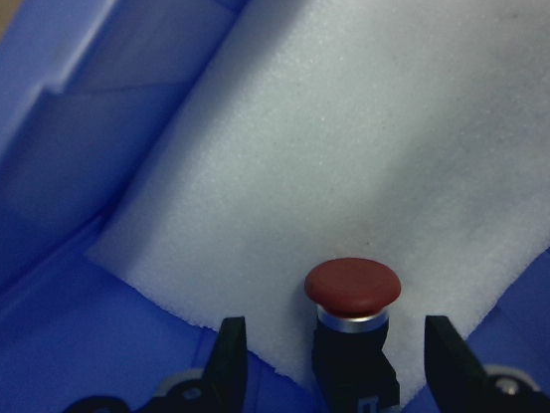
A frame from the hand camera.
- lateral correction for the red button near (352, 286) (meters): right 0.009
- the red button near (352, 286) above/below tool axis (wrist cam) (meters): up 0.011
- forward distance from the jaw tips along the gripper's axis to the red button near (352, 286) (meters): 0.025
